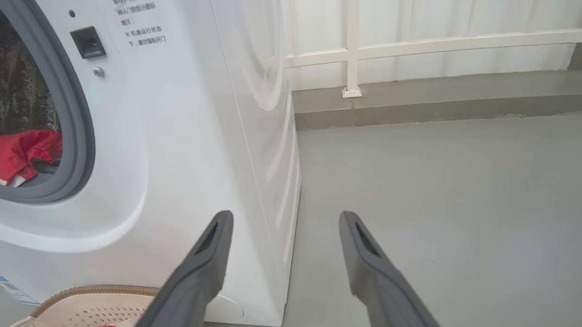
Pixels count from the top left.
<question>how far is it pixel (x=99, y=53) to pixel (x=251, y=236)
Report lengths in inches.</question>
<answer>8.7 inches.</answer>
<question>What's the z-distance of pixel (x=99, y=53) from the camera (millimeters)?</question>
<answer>206 millimeters.</answer>
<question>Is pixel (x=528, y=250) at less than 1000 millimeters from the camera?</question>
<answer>Yes.</answer>
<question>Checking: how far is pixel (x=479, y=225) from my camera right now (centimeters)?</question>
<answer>57.0 centimeters.</answer>
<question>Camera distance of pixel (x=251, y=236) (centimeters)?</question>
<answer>29.5 centimeters.</answer>
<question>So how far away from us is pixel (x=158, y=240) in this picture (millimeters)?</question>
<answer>315 millimeters.</answer>
